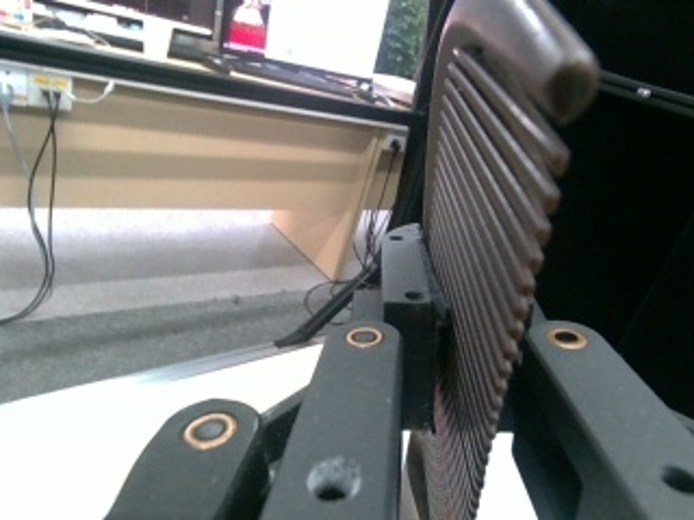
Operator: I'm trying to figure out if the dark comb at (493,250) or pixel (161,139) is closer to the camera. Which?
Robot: the dark comb at (493,250)
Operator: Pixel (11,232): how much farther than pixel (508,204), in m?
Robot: 1.67 meters
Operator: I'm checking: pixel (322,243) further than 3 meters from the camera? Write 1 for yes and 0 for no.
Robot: 0
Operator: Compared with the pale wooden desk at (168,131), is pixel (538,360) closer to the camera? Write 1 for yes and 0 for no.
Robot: 1
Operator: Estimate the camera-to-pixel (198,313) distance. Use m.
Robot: 1.60 meters
